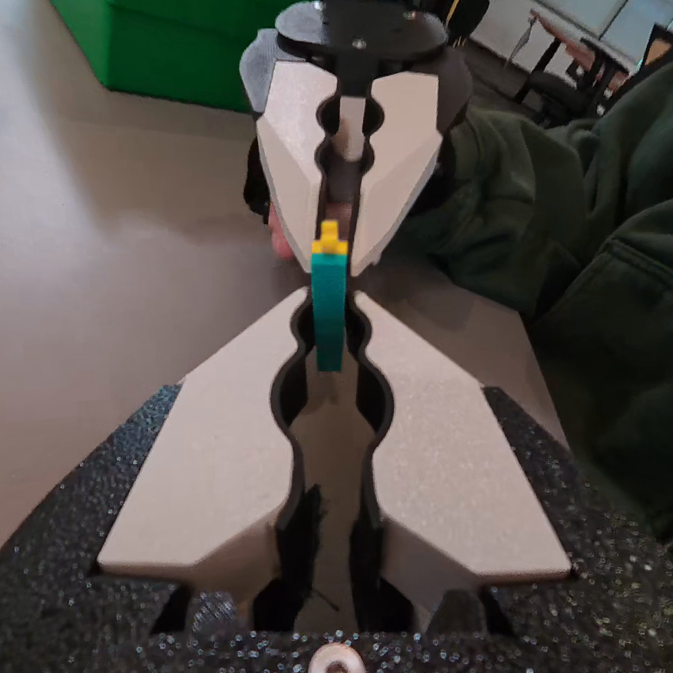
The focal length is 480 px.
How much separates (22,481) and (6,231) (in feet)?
0.38

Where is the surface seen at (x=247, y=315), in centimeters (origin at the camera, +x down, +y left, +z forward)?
(-1.0, 4.3, 23.0)

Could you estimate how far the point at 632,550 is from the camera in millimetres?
66

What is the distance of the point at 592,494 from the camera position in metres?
0.07

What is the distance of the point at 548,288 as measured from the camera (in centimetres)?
34.7

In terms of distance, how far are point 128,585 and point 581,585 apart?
5.8 cm

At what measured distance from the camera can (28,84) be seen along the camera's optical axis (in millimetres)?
281

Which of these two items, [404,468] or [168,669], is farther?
[404,468]

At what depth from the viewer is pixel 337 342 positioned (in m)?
0.13

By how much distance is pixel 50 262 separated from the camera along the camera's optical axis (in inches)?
7.90

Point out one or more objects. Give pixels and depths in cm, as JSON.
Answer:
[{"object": "green bin", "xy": [162, 6], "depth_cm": 29.0}]

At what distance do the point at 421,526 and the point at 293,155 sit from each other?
0.12m

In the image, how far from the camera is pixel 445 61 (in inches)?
7.79

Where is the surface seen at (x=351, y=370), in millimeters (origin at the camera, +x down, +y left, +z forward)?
(17, -8, 236)

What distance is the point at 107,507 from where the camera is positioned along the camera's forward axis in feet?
0.23

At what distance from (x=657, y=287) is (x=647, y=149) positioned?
120mm
